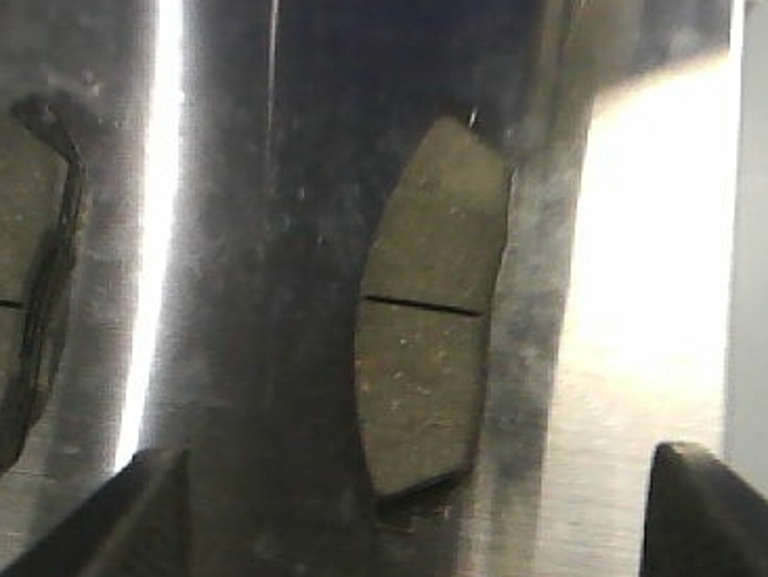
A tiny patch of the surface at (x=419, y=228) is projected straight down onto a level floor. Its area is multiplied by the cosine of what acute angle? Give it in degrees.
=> 3 deg
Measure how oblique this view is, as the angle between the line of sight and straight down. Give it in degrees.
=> 15 deg
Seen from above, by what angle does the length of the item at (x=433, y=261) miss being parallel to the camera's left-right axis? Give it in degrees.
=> 80 deg
